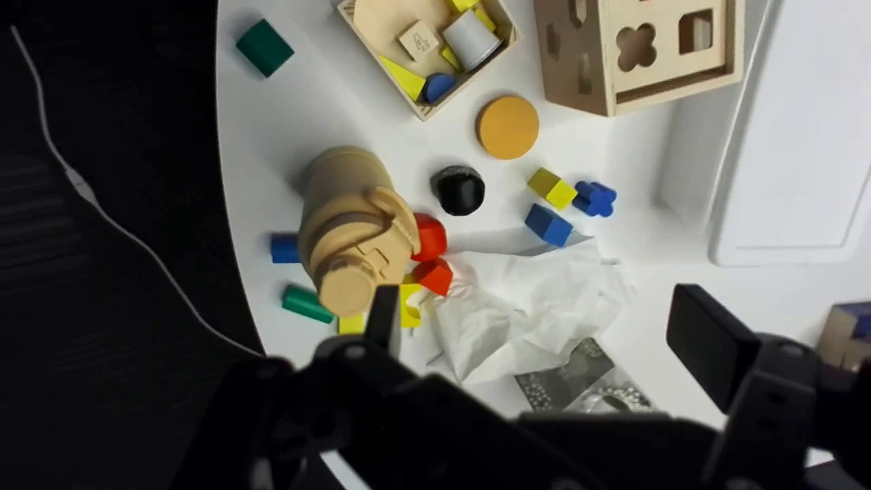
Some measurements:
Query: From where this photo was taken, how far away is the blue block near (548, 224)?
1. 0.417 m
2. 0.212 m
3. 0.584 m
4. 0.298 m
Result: 3
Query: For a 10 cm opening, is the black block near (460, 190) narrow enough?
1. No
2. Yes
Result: 2
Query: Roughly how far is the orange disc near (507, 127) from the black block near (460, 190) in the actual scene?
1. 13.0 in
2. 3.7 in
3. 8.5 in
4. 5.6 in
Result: 2
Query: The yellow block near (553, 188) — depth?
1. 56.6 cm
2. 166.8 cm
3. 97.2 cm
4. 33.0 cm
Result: 1
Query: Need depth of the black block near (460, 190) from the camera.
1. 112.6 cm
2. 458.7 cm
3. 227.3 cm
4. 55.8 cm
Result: 4
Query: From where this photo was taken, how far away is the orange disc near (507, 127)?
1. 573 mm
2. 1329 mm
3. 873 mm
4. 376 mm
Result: 1
